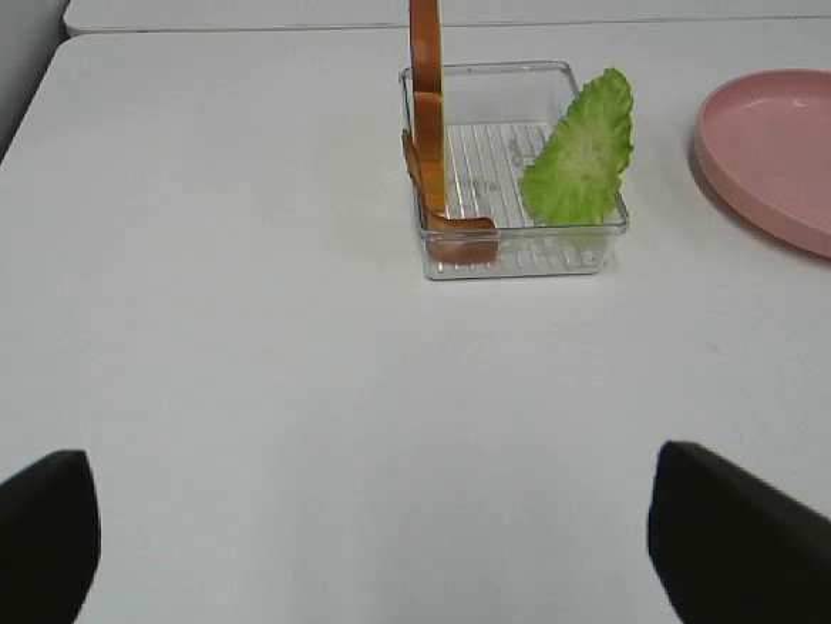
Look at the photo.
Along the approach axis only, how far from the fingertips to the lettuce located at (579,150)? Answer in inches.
16.3 inches
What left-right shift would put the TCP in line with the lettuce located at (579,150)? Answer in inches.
right 6.1 inches
